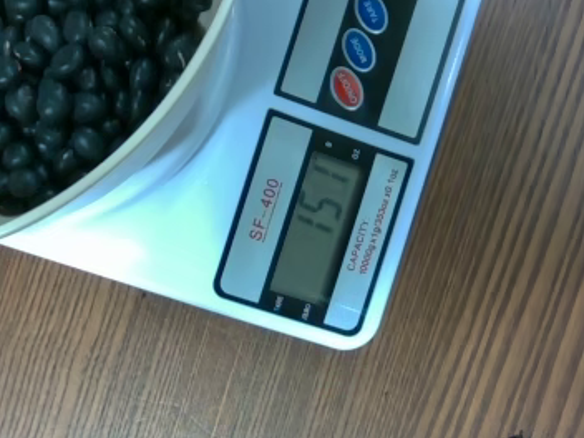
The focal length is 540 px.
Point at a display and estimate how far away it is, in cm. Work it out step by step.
Position in the image: (326, 203)
Edges: (298, 297), (339, 159)
Span in the image = √((339 − 298)² + (297 − 159)²) = 144 px
Physical span ≈ 5.1 cm
Distance = focal length × physical span / span in the image = 540 × 5.1 / 144 = 19.1 cm
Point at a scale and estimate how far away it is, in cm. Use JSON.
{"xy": [253, 228], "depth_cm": 18.8}
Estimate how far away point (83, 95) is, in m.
0.15
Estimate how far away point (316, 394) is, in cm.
21.0
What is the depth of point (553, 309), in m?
0.21
